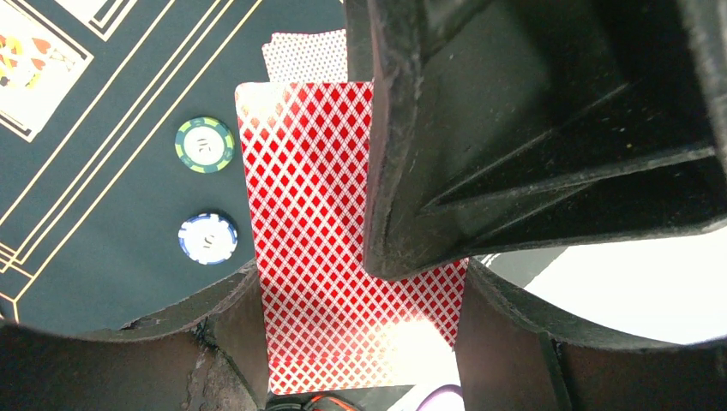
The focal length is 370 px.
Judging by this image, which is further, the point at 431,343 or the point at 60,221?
the point at 60,221

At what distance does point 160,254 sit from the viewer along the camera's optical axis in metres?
0.297

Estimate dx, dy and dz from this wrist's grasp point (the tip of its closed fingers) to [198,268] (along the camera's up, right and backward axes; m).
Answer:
(-0.032, -0.140, -0.155)

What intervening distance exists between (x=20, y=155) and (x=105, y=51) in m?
0.098

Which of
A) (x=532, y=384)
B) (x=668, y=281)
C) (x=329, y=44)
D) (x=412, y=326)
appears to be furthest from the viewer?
(x=668, y=281)

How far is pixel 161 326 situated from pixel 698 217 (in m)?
0.098

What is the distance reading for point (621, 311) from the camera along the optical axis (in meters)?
0.382

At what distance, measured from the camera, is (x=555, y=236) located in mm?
78

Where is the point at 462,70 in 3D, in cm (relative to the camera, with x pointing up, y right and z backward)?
(1.9, 1.2, -4.9)

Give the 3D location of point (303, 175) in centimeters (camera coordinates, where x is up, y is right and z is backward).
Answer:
(0.9, -1.7, -9.8)

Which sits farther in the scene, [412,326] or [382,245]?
[412,326]

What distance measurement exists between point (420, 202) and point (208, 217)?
0.805 ft

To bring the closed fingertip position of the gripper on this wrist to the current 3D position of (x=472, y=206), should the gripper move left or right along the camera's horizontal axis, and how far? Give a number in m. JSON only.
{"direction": "right", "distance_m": 0.023}

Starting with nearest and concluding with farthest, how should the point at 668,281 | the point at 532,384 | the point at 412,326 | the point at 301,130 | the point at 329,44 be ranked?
1. the point at 532,384
2. the point at 301,130
3. the point at 412,326
4. the point at 329,44
5. the point at 668,281

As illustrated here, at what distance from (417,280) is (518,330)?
0.039 m

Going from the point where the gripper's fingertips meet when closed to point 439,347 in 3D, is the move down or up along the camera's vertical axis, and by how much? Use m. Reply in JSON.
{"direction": "down", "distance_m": 0.029}

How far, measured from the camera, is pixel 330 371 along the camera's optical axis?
0.405 ft

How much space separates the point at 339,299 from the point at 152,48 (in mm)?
239

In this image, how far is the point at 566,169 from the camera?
0.061 metres

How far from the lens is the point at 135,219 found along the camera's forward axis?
11.22 inches

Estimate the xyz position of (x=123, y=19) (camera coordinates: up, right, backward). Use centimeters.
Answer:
(12.6, -16.3, -24.2)

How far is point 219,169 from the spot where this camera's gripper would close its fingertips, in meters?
0.174

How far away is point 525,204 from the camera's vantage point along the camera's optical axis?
0.260 feet

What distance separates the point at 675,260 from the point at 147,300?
49.9 centimetres

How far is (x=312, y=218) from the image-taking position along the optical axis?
102 mm

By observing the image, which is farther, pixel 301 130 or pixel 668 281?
pixel 668 281

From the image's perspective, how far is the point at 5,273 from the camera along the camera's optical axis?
28.5 cm
